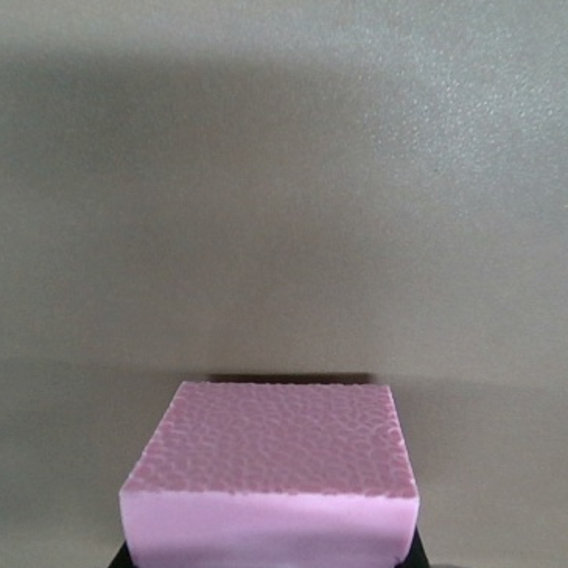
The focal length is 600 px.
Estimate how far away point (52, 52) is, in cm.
15.2
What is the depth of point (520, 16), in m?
0.15
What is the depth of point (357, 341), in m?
0.18
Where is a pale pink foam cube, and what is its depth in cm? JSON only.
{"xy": [269, 498], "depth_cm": 11.7}
